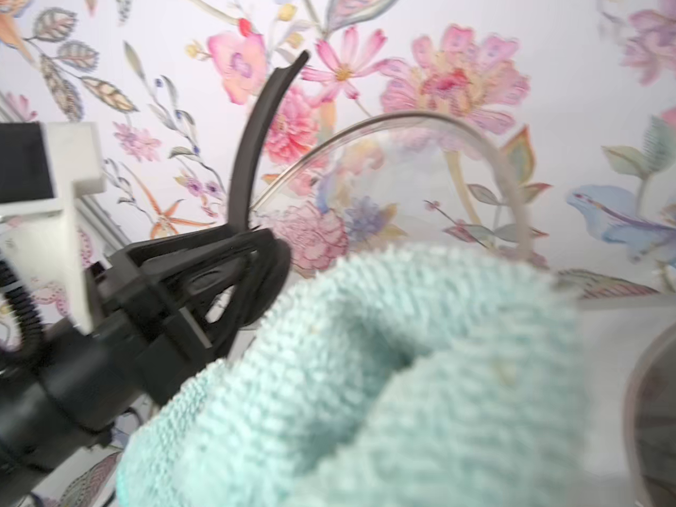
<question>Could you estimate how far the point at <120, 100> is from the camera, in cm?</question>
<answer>roughly 53.3 centimeters</answer>
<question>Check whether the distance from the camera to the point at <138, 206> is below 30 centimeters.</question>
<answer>nope</answer>
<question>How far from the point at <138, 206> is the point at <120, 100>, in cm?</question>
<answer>roughly 21.2 centimeters</answer>
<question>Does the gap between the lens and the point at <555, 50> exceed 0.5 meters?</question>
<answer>nope</answer>
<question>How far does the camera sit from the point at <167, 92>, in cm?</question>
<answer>roughly 50.3 centimeters</answer>
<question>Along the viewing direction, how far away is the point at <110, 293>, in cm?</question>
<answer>roughly 16.4 centimeters</answer>
